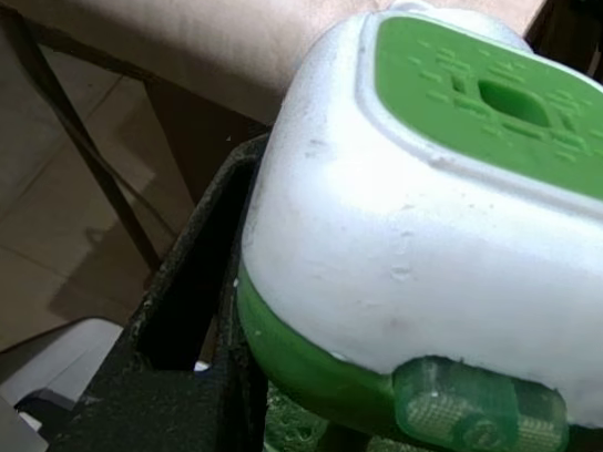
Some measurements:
1. between the point at (235, 83) and the point at (36, 134) which is further from camera
the point at (36, 134)
2. Estimate how far the point at (153, 158) lies from the point at (53, 203) in the physical scene.
17.1 cm
3. Can you measure the point at (96, 249) to the point at (210, 62)?
84.2 cm
4. What's the range from the camera to the point at (205, 83)?
37.4 cm
5. How far do you reckon the point at (205, 83) is from the point at (36, 134)?
99.9 cm
6. distance camera the point at (53, 203)
120.3 cm
